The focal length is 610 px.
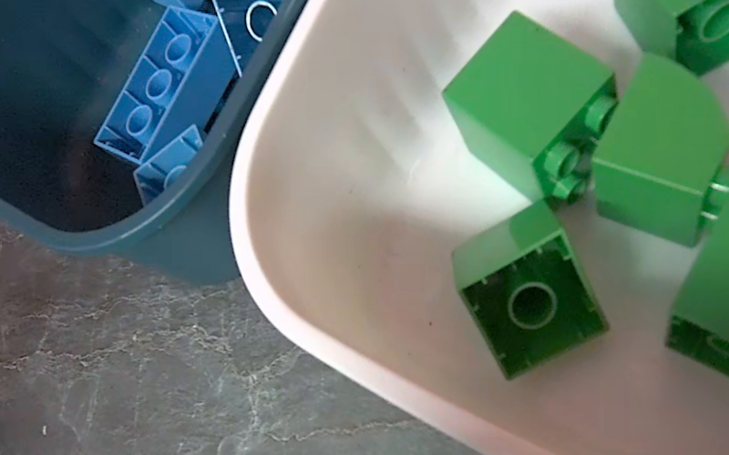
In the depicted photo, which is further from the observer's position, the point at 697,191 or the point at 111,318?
the point at 111,318

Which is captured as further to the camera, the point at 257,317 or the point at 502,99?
the point at 257,317

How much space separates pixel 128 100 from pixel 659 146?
0.685ft

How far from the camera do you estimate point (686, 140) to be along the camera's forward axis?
15.4 cm

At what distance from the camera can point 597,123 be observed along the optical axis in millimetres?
171

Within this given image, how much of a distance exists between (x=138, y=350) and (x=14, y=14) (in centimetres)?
14.4

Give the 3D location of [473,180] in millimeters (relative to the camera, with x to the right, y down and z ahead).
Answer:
(37, -13, 212)

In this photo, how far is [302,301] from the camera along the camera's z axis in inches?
6.14

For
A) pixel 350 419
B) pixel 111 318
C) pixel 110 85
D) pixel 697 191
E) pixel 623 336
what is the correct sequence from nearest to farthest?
pixel 697 191
pixel 623 336
pixel 350 419
pixel 111 318
pixel 110 85

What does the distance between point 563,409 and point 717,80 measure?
0.344 ft

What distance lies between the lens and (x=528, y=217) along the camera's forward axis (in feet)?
0.58

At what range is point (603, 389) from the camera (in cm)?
16.7

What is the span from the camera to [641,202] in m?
0.17

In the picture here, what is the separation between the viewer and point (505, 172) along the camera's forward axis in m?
0.20

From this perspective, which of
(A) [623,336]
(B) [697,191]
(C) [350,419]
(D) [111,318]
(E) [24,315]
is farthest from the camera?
(E) [24,315]

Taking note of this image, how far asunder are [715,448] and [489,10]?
0.16 metres

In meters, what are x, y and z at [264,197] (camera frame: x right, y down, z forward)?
(-0.027, -0.007, 0.170)

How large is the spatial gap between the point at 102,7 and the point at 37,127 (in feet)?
0.20

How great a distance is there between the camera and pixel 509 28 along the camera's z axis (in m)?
0.19

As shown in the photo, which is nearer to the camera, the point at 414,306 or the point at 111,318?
the point at 414,306

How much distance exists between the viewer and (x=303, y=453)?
0.659 ft

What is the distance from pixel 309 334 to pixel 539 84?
0.09 meters

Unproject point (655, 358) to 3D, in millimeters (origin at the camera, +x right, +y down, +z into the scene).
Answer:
(81, 34, 165)
